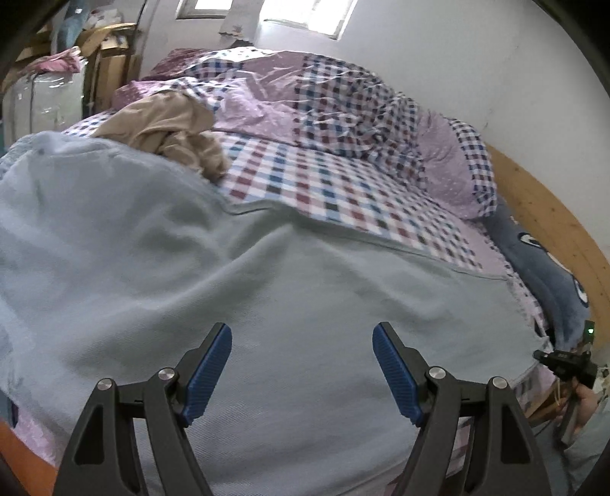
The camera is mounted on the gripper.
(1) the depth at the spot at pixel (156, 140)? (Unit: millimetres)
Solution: Approximately 198 millimetres
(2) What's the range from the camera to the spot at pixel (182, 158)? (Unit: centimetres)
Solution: Approximately 21.4 centimetres
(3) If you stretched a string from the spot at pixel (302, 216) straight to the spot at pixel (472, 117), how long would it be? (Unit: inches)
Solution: Approximately 67.0 inches
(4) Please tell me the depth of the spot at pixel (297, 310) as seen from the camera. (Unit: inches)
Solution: Approximately 7.6 inches
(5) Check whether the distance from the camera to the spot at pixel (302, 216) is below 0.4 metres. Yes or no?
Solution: Yes
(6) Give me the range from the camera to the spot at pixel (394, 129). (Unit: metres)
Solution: Approximately 0.767 metres
